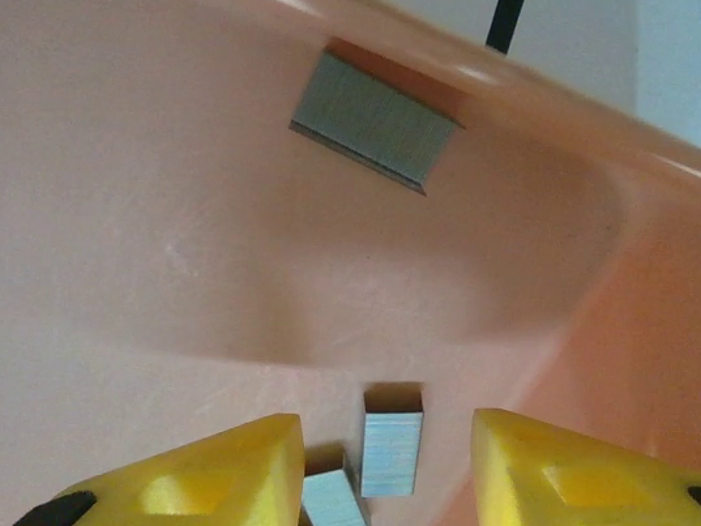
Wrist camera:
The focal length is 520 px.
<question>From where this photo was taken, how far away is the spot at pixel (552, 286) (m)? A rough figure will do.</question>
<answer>0.10</answer>
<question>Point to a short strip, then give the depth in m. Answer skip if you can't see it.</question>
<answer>(390, 453), 0.12 m</answer>
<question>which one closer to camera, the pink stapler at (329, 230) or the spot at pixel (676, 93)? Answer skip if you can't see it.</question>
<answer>skip</answer>
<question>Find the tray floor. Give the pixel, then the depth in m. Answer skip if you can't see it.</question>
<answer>(153, 218), 0.10 m</answer>
